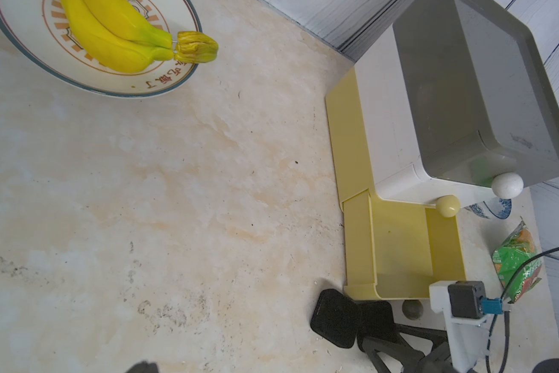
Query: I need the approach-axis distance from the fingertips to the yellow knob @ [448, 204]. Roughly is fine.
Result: Around 10 in to go.
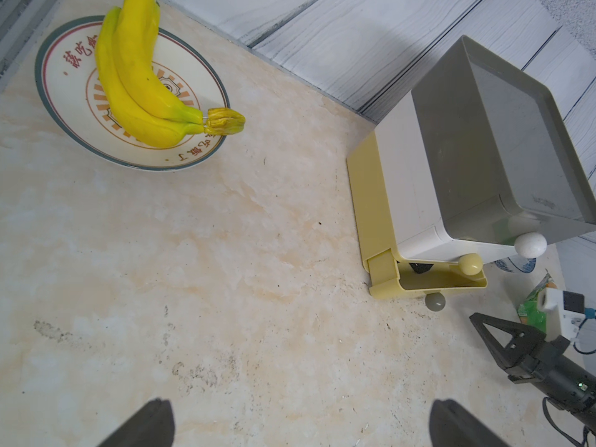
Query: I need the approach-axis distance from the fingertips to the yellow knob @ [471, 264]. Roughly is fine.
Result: Around 9 in to go.
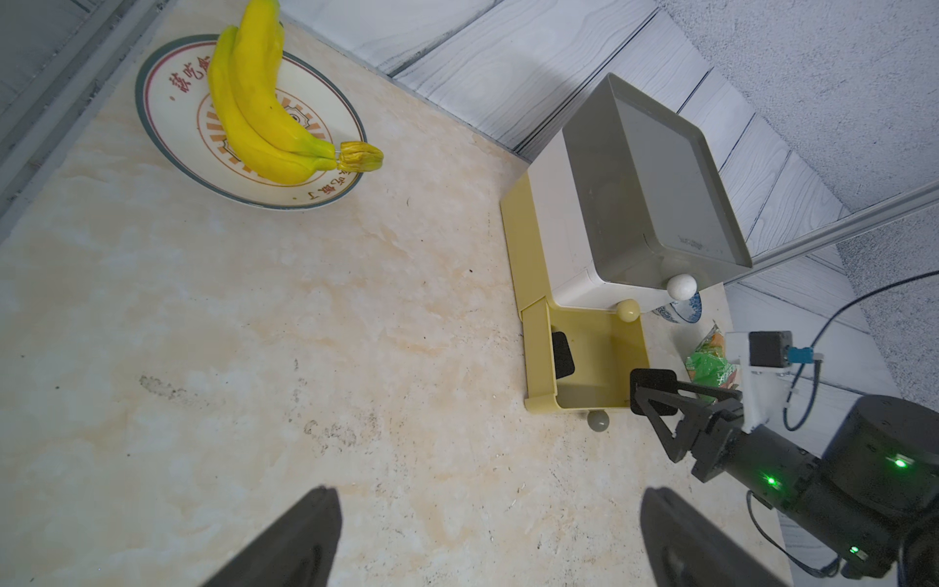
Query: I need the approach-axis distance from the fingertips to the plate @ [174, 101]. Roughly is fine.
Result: Around 12 in to go.
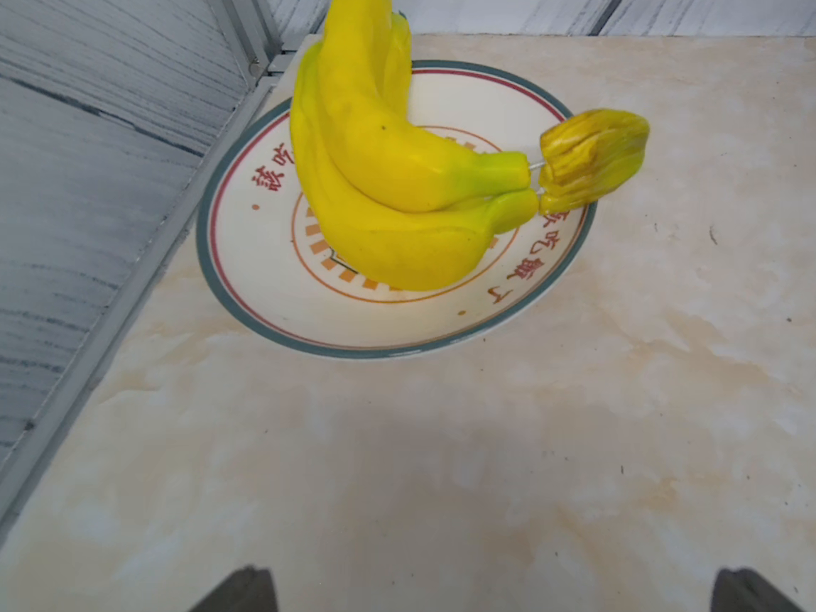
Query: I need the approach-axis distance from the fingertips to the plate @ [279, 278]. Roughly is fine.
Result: Around 5 in to go.
